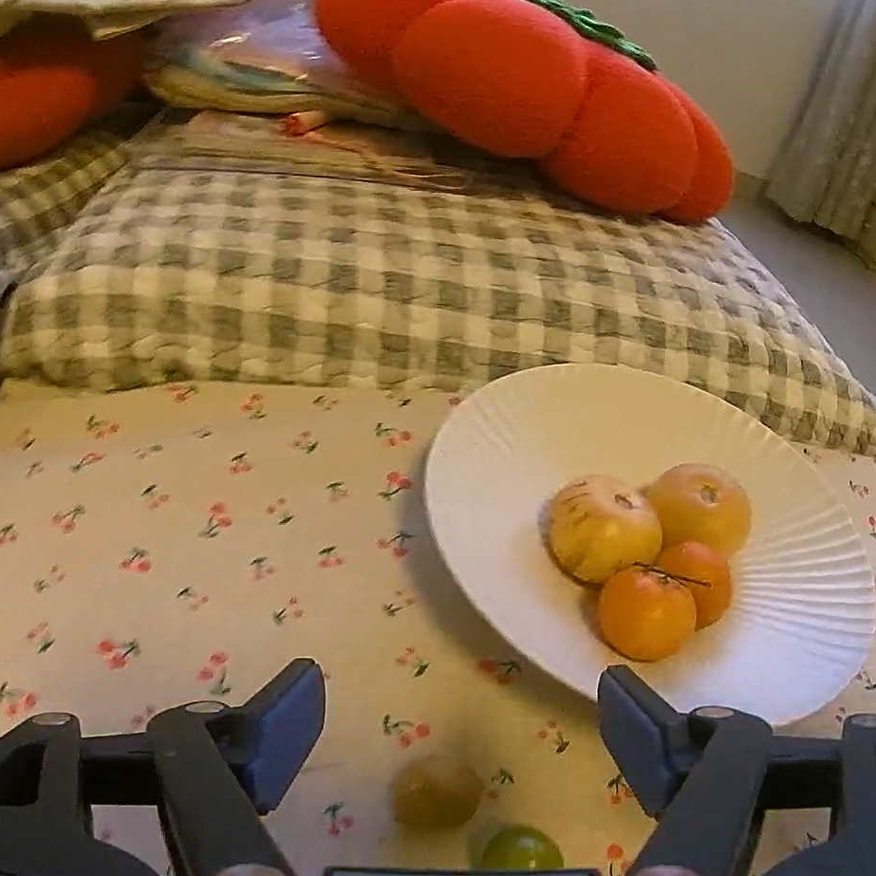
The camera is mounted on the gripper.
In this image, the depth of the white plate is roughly 0.285m.
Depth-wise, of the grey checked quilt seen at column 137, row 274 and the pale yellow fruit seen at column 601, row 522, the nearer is the pale yellow fruit.
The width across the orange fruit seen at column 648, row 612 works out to 0.038m.
